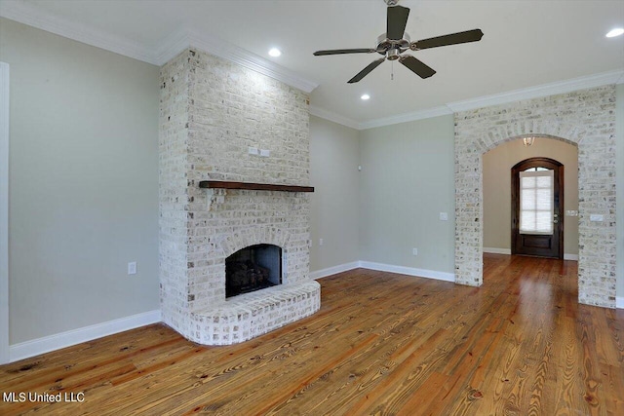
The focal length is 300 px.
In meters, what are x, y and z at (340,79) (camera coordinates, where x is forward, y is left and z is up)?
(4.17, -0.39, 1.76)

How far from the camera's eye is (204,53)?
3.20m

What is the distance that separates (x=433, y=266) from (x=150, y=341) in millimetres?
4598

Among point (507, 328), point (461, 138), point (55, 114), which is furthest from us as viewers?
point (461, 138)

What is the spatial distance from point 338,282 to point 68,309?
368 centimetres

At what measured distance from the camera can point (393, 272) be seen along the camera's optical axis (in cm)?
604

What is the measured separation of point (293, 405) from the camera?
208 cm

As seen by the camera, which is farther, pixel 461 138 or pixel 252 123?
pixel 461 138

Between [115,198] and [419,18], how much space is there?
348 centimetres

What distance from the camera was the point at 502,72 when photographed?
3.93 metres

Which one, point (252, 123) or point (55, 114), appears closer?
point (55, 114)

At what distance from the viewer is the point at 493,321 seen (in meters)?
3.59

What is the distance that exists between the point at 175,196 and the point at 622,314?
5530 millimetres

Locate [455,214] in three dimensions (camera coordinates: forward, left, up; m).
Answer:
(5.24, -2.47, -0.12)

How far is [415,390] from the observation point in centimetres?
225

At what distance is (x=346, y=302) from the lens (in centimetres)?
422

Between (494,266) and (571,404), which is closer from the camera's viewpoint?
(571,404)

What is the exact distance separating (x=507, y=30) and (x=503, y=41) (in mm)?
206

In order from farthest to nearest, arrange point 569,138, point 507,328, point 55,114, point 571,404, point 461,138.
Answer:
1. point 461,138
2. point 569,138
3. point 507,328
4. point 55,114
5. point 571,404

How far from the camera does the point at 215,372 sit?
2.49m

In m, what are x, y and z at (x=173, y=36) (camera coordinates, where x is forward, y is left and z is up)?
(3.08, 1.40, 1.73)

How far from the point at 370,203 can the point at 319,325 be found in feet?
11.4

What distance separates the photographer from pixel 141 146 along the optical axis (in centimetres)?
339
